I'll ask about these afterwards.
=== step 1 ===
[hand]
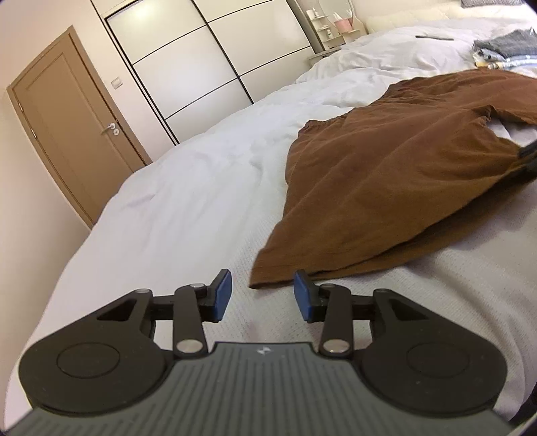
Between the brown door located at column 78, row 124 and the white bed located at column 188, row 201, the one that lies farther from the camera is the brown door.
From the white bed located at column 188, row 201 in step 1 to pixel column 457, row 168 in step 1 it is 0.44 m.
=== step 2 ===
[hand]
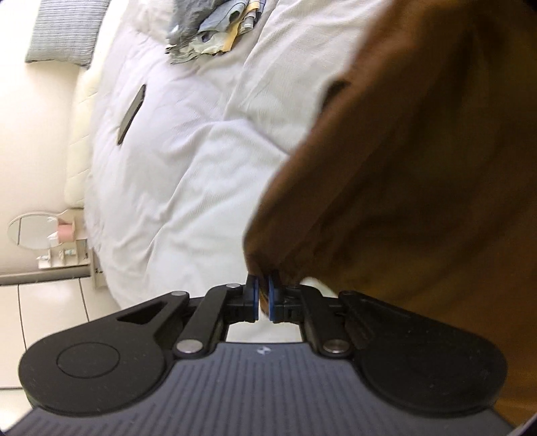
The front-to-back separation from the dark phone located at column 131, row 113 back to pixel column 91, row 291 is 1.16 m.
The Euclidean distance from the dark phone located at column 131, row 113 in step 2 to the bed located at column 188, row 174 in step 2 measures 0.24 m.
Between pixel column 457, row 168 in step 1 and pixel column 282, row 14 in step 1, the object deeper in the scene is pixel column 282, row 14 in step 1.
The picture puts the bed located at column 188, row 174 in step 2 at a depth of 0.42 m.
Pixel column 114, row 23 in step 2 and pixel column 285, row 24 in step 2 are 0.90 m apart.
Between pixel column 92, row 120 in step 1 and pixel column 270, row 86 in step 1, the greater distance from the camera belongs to pixel column 270, row 86 in step 1.
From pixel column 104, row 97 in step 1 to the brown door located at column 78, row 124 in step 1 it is 0.35 m.
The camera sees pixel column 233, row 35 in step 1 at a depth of 1.85 m.
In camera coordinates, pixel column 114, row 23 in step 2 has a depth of 0.65 m.
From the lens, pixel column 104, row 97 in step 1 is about 1.69 m away.
